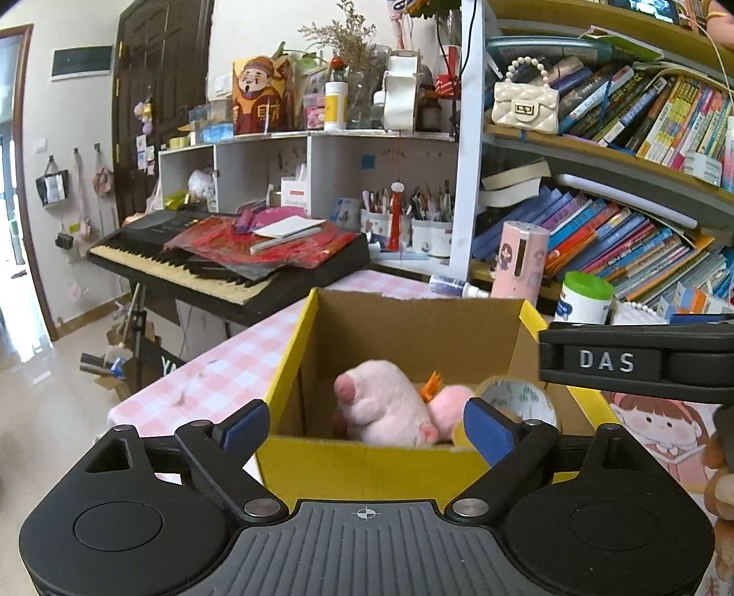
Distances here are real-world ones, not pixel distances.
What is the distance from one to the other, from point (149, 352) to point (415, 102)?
1.25m

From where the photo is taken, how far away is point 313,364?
1.236 ft

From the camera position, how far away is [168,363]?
109.4 cm

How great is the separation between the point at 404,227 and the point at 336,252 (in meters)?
0.28

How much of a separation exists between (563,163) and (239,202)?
3.336ft

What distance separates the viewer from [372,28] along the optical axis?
2.391 feet

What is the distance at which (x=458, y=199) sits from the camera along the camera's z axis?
2.130ft

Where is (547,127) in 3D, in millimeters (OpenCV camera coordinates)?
(323, -312, 528)

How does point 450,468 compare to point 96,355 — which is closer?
point 450,468

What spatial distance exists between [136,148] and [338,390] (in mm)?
2248

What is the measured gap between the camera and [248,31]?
1070mm

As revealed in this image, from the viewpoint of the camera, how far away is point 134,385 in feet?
4.01

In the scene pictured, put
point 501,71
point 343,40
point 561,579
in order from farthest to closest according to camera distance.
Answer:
point 343,40 > point 501,71 > point 561,579

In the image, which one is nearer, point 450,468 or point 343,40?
point 450,468

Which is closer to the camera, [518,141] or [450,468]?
[450,468]

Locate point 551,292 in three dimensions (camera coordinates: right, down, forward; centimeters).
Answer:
(36.7, -1.5, 63.9)

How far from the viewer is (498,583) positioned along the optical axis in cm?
3.7

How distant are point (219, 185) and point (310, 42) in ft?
1.92

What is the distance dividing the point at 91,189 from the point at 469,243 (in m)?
2.49

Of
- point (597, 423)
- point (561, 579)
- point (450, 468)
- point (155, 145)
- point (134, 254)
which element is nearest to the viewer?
point (561, 579)

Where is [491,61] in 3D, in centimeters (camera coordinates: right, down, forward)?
(25.0, -48.7, 57.4)

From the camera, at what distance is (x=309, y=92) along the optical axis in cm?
98.7

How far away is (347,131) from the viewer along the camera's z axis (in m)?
0.79
